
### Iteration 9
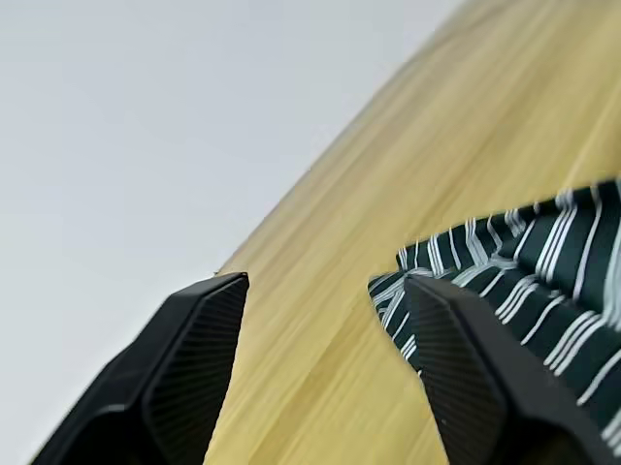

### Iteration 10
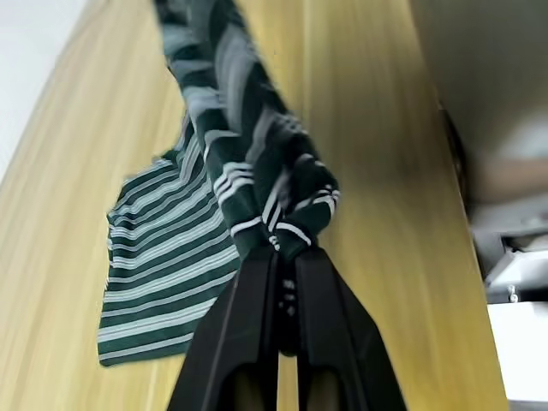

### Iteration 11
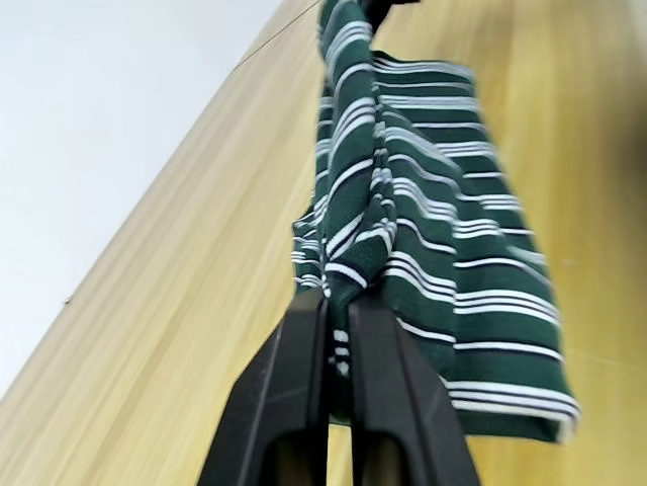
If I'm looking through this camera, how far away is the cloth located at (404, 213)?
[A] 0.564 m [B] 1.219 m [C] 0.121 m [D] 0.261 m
C
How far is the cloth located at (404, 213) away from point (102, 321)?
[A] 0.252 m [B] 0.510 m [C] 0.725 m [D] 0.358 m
B
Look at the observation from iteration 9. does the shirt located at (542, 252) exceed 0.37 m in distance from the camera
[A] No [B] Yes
A
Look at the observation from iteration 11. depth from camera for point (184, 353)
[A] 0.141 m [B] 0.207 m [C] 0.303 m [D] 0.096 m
C
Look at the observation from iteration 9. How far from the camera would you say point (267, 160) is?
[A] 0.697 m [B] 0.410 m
A
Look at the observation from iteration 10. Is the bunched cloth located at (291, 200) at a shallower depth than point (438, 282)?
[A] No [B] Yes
B
